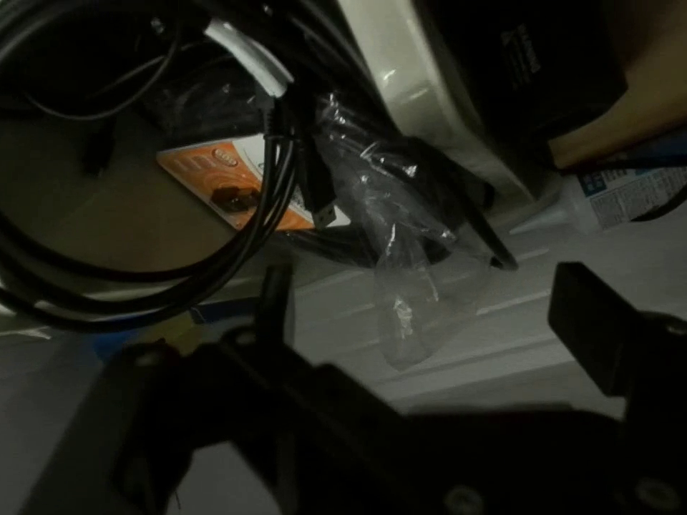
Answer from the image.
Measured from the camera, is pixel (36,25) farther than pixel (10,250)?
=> No.
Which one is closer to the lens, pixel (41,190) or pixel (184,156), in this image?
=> Pixel (41,190).
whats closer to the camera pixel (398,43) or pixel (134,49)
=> Pixel (398,43).
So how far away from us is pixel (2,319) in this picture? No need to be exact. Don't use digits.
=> Twenty-four centimetres.
